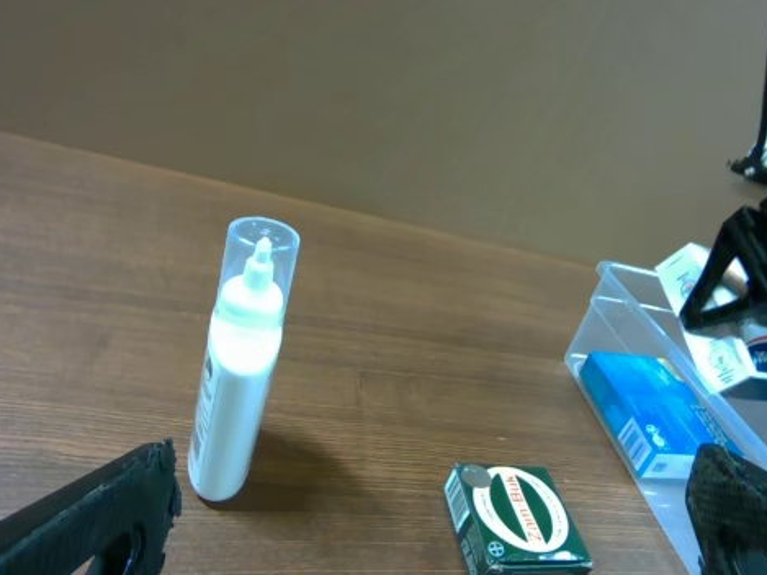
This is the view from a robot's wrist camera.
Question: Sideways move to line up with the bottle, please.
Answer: 8 cm to the left

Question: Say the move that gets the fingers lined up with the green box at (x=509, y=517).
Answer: 4 cm to the right, 16 cm down

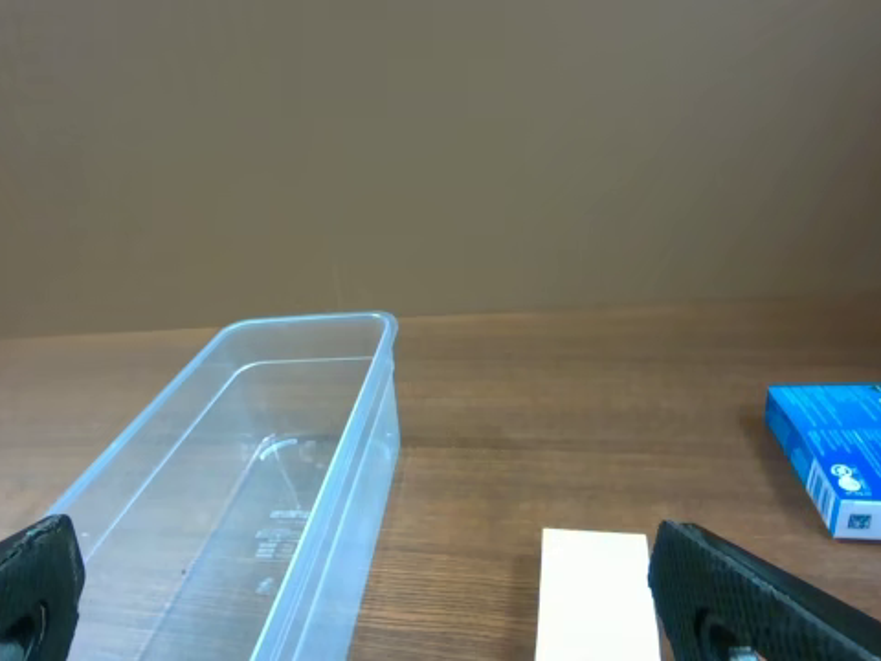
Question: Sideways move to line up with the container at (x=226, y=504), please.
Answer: 11 cm to the left

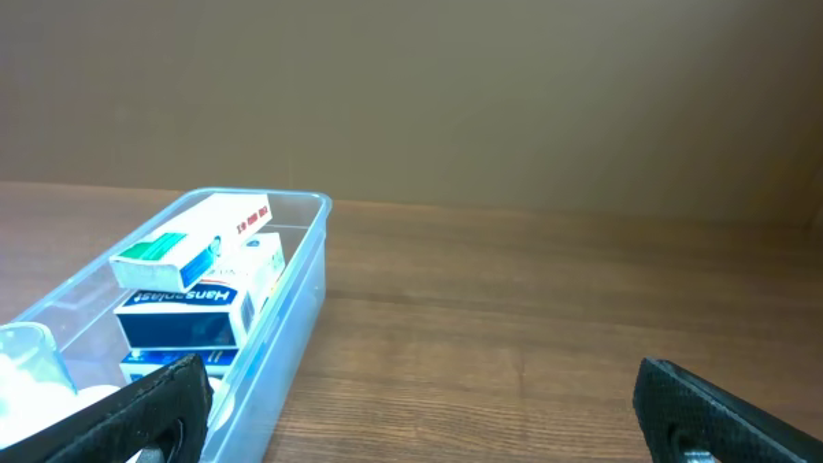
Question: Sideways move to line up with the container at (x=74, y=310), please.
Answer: 22 cm to the left

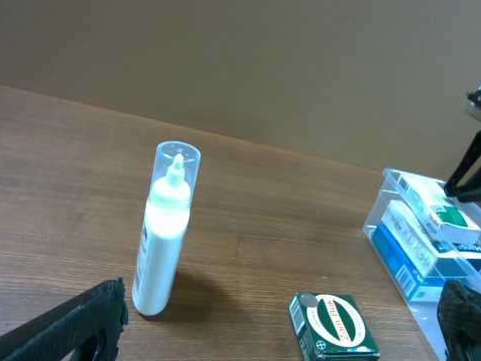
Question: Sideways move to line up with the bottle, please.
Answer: 8 cm to the left

